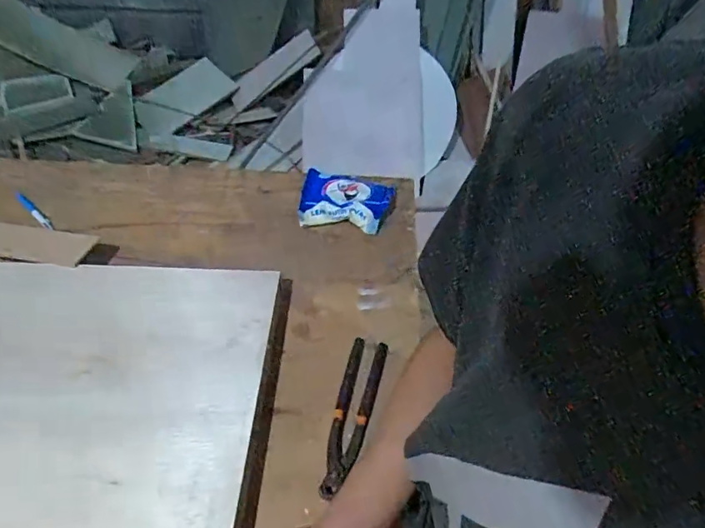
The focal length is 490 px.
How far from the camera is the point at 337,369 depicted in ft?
2.289

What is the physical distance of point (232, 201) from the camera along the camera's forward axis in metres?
0.893

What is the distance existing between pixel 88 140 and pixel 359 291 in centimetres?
189.2

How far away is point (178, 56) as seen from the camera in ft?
7.067

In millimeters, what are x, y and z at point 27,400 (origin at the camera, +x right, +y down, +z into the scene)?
(-409, 173, 619)

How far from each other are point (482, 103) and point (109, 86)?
175.5cm

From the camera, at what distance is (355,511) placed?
0.456m

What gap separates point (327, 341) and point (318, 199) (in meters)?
0.279

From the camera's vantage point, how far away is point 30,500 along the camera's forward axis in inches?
21.44

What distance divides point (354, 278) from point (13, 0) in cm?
189.5

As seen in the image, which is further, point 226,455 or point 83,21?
point 83,21

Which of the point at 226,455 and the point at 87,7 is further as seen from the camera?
the point at 87,7

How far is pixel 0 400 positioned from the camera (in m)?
0.623

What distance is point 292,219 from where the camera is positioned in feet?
2.876

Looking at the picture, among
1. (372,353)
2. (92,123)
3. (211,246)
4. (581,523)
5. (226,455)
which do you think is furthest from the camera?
(92,123)

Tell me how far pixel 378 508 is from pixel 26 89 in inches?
94.02

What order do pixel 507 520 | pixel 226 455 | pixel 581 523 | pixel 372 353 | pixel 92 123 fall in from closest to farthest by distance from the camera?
pixel 581 523 < pixel 507 520 < pixel 226 455 < pixel 372 353 < pixel 92 123

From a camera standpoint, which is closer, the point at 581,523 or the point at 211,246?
the point at 581,523

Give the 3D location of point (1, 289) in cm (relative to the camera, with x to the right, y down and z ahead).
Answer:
(-50.4, 3.6, 70.5)

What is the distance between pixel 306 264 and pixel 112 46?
1.809 meters

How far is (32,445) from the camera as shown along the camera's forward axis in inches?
22.90

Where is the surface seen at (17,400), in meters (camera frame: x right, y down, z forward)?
(-0.424, 0.173, 0.620)

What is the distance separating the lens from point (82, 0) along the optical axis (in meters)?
1.699
